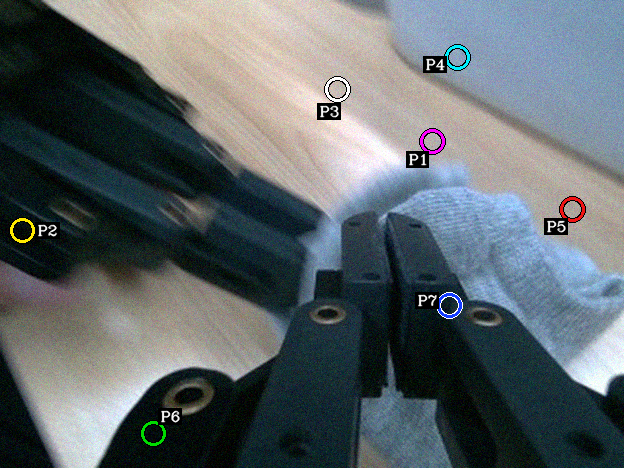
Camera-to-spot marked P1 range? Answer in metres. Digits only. 0.180
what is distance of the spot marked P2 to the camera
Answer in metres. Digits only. 0.106
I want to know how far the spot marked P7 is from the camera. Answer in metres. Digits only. 0.072
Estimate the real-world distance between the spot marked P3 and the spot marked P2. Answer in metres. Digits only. 0.146
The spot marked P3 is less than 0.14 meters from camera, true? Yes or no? no
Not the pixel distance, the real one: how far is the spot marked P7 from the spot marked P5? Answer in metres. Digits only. 0.112
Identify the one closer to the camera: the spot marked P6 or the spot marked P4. spot marked P6
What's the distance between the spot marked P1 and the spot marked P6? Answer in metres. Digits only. 0.160
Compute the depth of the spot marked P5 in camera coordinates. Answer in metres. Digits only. 0.153
